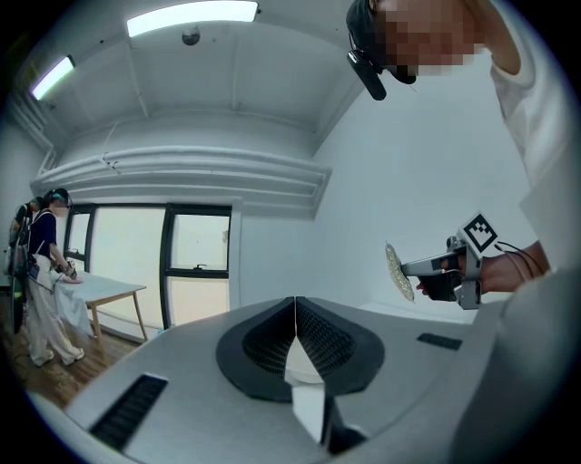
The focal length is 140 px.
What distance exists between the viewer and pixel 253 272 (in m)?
1.452

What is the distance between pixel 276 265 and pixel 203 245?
3.170 ft

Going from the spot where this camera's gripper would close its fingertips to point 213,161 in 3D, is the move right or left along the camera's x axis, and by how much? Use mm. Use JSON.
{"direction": "left", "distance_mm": 778}

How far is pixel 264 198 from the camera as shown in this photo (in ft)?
5.390

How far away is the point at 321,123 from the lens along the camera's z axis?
1779 mm

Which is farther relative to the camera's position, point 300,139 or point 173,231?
point 300,139

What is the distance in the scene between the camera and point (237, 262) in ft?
4.560

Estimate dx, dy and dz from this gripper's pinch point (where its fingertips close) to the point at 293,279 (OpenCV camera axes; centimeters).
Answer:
(1.5, 53.4, 146.1)

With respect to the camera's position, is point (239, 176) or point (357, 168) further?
point (239, 176)

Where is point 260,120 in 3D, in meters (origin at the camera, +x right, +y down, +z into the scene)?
(-0.474, -1.643, 1.713)

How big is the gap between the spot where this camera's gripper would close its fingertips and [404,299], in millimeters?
888

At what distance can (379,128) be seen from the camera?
30.42 inches

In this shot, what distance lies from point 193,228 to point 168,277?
0.719m

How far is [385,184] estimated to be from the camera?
2.602ft

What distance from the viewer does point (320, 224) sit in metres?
1.633

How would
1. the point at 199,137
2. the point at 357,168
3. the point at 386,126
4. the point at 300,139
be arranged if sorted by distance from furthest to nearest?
the point at 300,139, the point at 199,137, the point at 357,168, the point at 386,126

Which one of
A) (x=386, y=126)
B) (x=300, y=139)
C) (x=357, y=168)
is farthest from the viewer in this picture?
(x=300, y=139)

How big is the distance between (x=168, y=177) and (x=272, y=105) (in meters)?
1.790

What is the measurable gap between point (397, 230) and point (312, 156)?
1618mm

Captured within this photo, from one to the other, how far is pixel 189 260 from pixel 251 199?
111.7 centimetres

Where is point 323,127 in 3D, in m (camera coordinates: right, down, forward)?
(0.472, -1.530, 1.730)

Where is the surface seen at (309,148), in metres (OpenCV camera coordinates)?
(0.261, -1.237, 1.876)

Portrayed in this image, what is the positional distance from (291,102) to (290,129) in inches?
16.50

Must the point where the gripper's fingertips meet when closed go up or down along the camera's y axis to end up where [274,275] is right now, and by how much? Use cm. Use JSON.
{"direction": "down", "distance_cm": 46.0}

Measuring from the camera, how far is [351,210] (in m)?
1.117

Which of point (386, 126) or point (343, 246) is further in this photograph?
point (343, 246)

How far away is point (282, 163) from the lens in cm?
124.2
